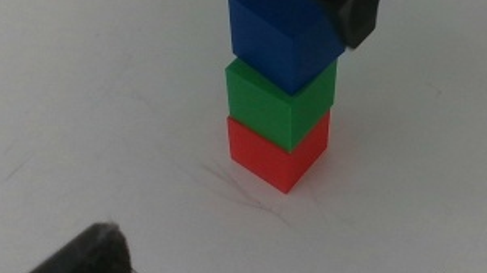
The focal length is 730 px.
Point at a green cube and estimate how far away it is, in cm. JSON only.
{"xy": [279, 113], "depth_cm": 44.7}
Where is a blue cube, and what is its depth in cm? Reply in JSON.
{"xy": [287, 41], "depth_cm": 39.7}
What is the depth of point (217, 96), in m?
0.566
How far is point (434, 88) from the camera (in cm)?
58.6
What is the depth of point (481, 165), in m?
0.542
